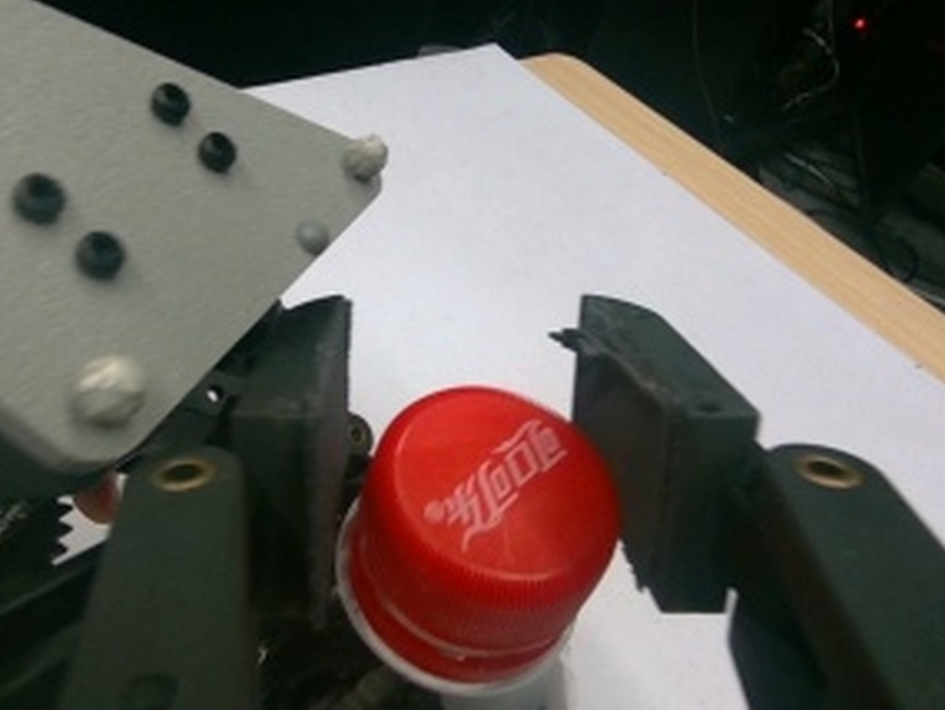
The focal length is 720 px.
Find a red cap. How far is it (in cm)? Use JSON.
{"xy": [482, 529], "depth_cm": 7.7}
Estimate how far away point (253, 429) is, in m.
0.084
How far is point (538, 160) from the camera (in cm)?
50.5
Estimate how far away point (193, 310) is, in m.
0.059
